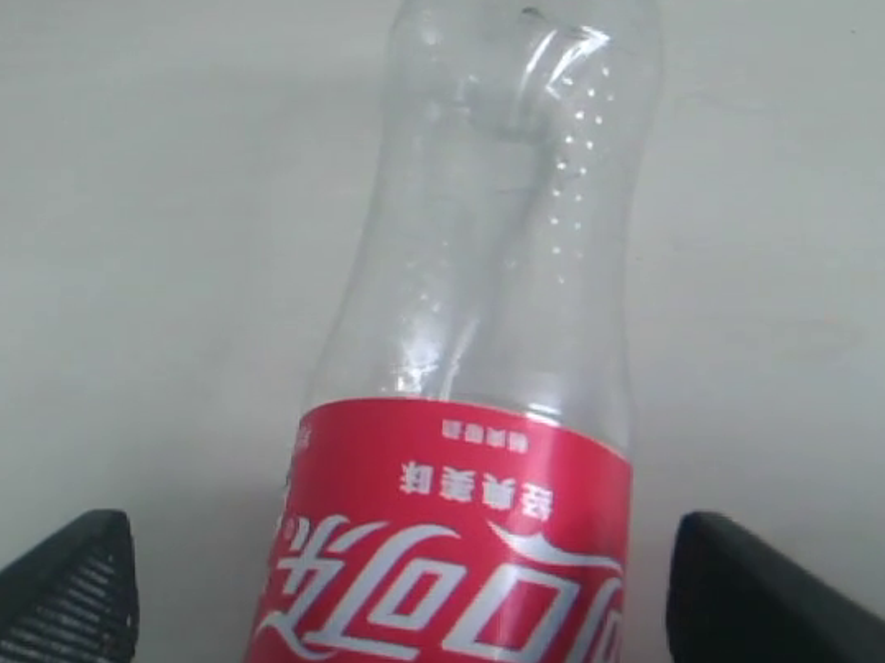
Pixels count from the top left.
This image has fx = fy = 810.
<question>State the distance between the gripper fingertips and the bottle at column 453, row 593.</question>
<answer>Approximately 0.3 in.</answer>
